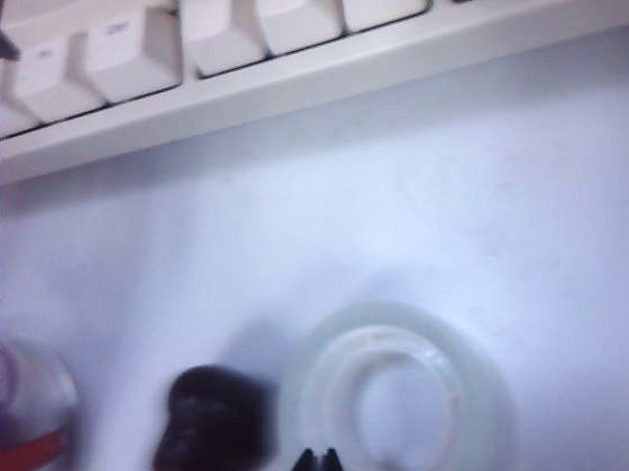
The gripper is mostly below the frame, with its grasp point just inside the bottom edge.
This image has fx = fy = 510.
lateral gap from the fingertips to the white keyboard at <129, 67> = 50 millimetres to the left
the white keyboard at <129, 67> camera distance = 125 millimetres
